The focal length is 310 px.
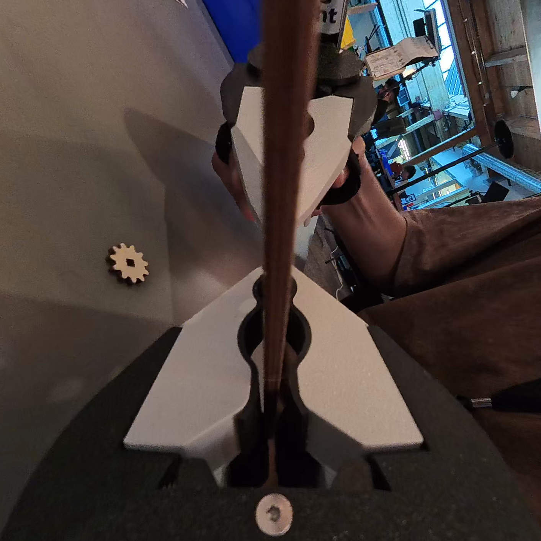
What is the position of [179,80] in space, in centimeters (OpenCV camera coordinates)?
(-7.5, -15.5, 27.7)

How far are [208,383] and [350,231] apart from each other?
35.6 cm

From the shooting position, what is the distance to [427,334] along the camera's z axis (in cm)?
33.6

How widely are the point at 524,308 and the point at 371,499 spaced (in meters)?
0.341

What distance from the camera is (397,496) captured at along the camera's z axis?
0.048 metres

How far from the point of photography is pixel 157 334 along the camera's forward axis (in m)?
0.149

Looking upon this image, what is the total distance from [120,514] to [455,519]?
0.183ft

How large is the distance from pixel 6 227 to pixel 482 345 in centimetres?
36.6

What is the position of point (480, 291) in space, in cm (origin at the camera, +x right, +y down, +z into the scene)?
(22.9, 2.5, 32.9)

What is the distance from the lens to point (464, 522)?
0.155 feet

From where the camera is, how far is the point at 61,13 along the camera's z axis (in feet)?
0.607

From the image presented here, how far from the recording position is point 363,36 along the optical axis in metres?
5.199

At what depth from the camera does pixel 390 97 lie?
355.7 cm

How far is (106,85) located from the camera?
0.632 ft

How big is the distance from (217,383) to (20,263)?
0.089 meters

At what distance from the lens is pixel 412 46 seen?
2.336m

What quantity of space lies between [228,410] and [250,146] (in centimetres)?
12.8

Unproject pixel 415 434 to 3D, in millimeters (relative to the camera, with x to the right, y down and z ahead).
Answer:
(31, 35, 62)
